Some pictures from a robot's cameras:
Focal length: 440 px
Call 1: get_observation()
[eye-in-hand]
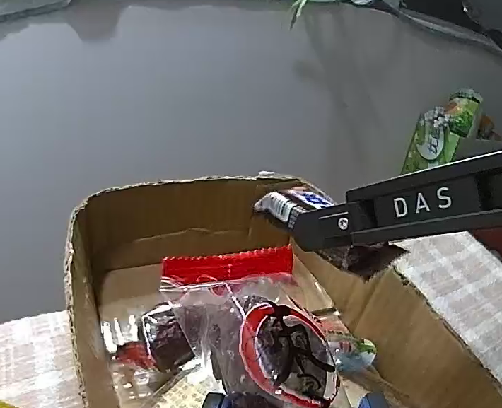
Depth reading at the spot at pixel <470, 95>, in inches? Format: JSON {"result_in": 31.0}
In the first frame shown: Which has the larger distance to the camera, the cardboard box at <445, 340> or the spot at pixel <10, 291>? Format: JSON {"result": "spot at pixel <10, 291>"}
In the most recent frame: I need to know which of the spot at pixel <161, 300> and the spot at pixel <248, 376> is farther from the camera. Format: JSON {"result": "spot at pixel <161, 300>"}
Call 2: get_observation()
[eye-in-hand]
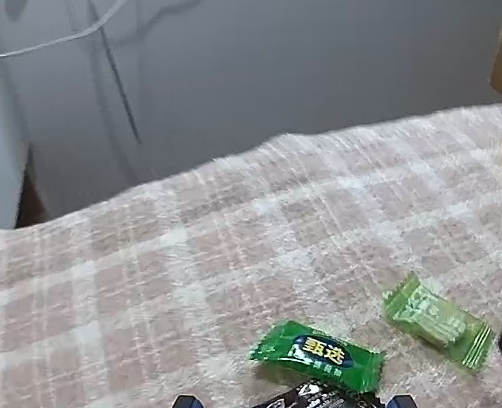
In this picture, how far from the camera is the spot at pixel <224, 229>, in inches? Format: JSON {"result_in": 8.2}
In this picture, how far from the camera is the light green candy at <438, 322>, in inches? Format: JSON {"result_in": 6.1}
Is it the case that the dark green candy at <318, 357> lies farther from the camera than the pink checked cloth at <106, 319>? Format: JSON {"result": false}
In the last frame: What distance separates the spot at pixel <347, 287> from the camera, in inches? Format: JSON {"result_in": 6.9}
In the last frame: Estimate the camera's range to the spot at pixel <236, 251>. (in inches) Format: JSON {"result_in": 7.8}
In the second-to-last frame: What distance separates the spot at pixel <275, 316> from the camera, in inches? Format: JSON {"result_in": 4.3}
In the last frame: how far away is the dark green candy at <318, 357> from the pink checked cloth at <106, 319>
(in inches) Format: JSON {"result_in": 3.6}
